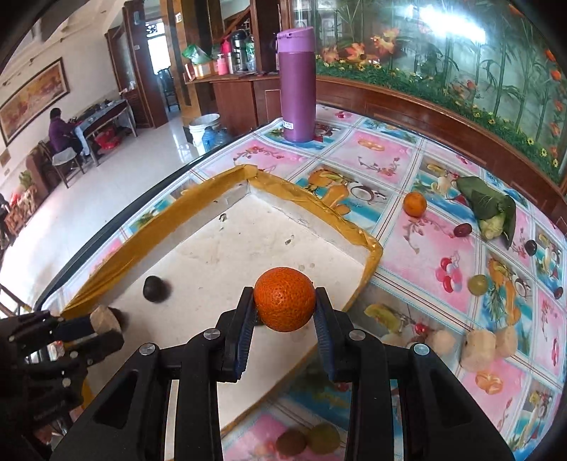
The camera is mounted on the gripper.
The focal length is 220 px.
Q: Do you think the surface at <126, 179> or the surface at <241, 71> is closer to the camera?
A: The surface at <241, 71>.
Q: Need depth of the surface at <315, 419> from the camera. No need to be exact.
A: 12 centimetres.
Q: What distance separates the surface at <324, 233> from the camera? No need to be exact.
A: 22 centimetres.
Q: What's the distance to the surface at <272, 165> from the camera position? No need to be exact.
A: 33 centimetres.
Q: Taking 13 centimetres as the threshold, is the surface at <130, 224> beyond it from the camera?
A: Yes.
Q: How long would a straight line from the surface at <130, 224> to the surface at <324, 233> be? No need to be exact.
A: 27 centimetres.
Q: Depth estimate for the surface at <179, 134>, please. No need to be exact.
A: 246 centimetres.
